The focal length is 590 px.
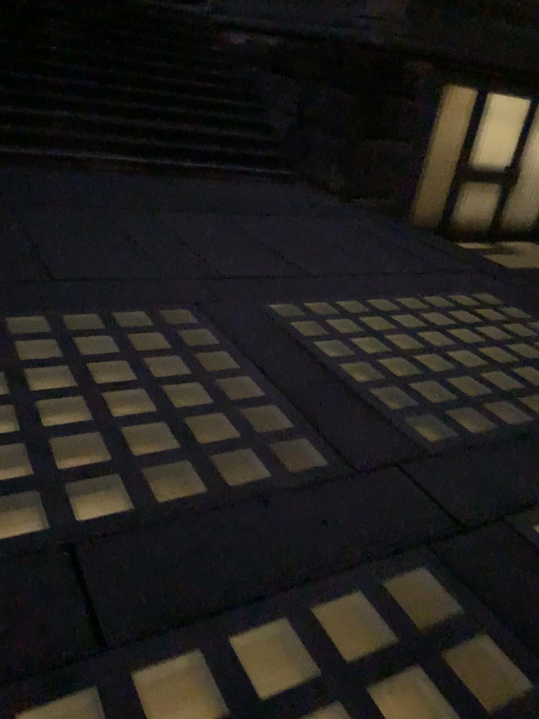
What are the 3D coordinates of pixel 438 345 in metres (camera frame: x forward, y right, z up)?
(3.75, 1.07, 0.04)

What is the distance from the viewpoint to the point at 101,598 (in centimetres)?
165

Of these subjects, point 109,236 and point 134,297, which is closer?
point 134,297

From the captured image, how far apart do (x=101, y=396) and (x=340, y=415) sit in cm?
108

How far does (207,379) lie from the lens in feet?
9.45

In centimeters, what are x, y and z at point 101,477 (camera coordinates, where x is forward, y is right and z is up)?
(212, -60, -45)

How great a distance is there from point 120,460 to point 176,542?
46 cm

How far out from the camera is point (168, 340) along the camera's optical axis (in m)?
3.18

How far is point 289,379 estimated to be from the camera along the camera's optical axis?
301 centimetres

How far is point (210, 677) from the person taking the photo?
1.48 meters

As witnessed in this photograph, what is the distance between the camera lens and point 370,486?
2.32 meters

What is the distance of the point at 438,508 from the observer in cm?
226

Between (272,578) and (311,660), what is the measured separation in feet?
0.94

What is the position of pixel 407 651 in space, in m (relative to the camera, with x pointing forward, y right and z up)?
(1.67, 0.39, -0.84)

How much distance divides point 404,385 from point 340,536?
1.31m

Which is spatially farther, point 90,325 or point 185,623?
point 90,325

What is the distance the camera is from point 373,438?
265 centimetres

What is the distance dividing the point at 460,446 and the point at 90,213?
3610mm

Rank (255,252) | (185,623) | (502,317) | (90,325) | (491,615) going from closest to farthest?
1. (185,623)
2. (491,615)
3. (90,325)
4. (502,317)
5. (255,252)

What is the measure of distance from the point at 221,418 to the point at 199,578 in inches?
35.6

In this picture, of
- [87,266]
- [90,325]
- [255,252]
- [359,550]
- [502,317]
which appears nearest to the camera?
[359,550]

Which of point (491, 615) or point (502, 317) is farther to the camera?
point (502, 317)

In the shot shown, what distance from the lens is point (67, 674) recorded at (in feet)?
4.74
